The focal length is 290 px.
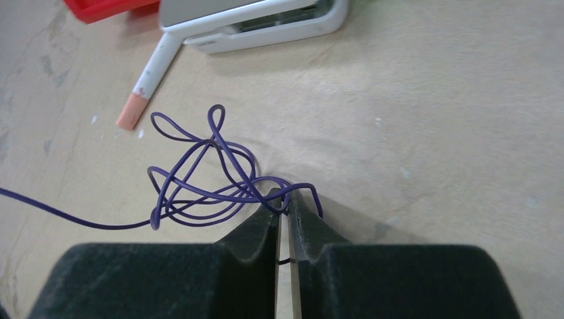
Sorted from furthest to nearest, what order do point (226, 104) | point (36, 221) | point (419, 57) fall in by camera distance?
point (36, 221) > point (226, 104) > point (419, 57)

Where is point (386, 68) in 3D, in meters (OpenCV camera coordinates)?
(0.048, -0.046, 0.138)

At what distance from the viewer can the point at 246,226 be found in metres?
0.094

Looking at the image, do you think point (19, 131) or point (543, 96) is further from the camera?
point (19, 131)

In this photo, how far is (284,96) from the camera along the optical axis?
16.4 centimetres

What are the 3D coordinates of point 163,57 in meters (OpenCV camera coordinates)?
(-0.089, -0.077, 0.207)

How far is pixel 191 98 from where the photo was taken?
20.0 cm

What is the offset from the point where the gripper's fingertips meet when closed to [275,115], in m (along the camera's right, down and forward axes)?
(-0.005, -0.043, 0.016)

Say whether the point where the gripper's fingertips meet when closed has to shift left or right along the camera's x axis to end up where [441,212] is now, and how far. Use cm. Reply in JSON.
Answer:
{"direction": "right", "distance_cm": 6.7}

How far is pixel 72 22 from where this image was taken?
29.7 centimetres

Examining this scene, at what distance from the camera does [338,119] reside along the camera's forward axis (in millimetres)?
147

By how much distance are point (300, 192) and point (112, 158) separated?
0.591 feet

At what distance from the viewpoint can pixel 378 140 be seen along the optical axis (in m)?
0.137

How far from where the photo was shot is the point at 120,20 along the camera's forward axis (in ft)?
0.833

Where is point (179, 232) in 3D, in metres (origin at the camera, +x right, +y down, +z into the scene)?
(-0.072, 0.045, 0.192)

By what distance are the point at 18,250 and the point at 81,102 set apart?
17.6 centimetres

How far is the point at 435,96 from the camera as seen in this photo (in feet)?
0.416

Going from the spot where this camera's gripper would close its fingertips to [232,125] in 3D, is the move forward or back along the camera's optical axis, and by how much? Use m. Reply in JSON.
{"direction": "forward", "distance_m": 0.030}

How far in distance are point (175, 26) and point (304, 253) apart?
0.149 m

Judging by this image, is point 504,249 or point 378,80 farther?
point 378,80

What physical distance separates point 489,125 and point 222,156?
132mm

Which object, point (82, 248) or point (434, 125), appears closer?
point (82, 248)

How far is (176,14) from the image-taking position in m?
0.160

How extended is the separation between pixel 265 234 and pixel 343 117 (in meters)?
0.083

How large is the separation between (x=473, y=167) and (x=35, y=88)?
1.391 ft

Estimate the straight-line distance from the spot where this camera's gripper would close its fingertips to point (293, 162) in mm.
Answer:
18

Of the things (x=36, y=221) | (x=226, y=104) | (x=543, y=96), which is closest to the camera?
(x=543, y=96)
